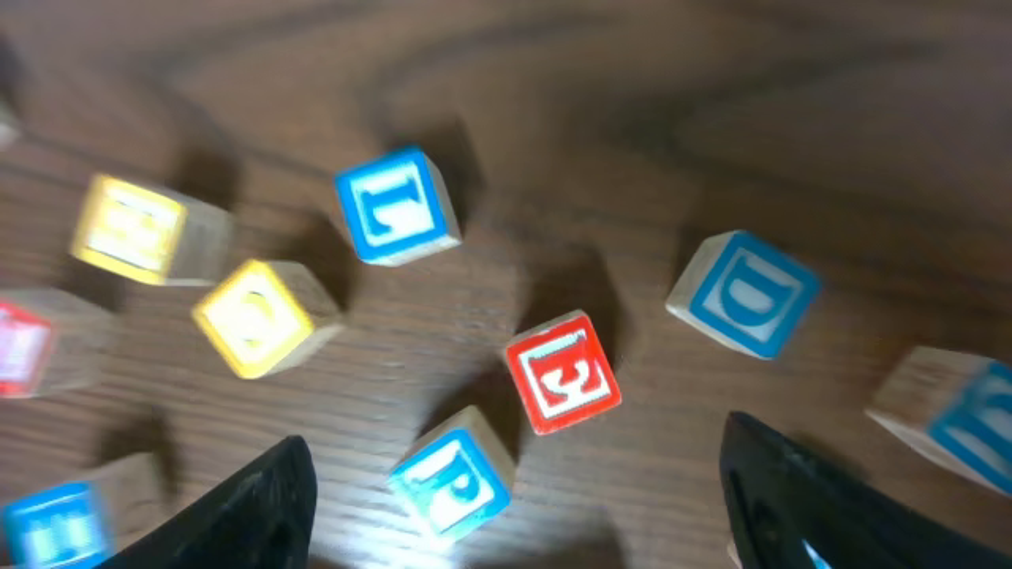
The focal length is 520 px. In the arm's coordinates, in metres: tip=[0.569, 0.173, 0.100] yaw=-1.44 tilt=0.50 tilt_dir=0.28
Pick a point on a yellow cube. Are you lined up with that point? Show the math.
Yellow cube: pixel (269, 316)
Going straight down, the gripper lands at: (518, 408)
Gap right in the picture ~ -0.082 m
Gap up in the picture ~ 0.028 m
Picture right, in the arm's axes = (cos(yaw), sin(yaw)) = (cos(-1.44), sin(-1.44)) = (0.130, -0.991)
Picture up, in the arm's axes = (-sin(yaw), cos(yaw)) = (0.991, 0.130)
Move = gap right * picture right + gap up * picture up = -0.082 * (0.130, -0.991) + 0.028 * (0.991, 0.130) = (0.017, 0.085) m
Target = tip + move = (0.569, 0.173) + (0.017, 0.085) = (0.586, 0.258) m
Distance to move = sqrt(0.017**2 + 0.085**2) = 0.087 m
Lined up (within 0.02 m)? 0.087 >= 0.02, so no
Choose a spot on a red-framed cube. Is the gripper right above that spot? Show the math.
Red-framed cube: pixel (557, 361)
Going straight down, the gripper lands at: (518, 408)
Gap right in the picture ~ 0.012 m
Gap up in the picture ~ 0.016 m
Picture right, in the arm's axes = (cos(yaw), sin(yaw)) = (cos(-1.44), sin(-1.44)) = (0.130, -0.991)
Picture up, in the arm's axes = (-sin(yaw), cos(yaw)) = (0.991, 0.130)
Move = gap right * picture right + gap up * picture up = 0.012 * (0.130, -0.991) + 0.016 * (0.991, 0.130) = (0.017, -0.010) m
Target = tip + move = (0.569, 0.173) + (0.017, -0.010) = (0.586, 0.163) m
Distance to move = sqrt(0.017**2 + (-0.010)**2) = 0.01972 m
Lined up (within 0.02 m)? 0.01972 < 0.02, so yes
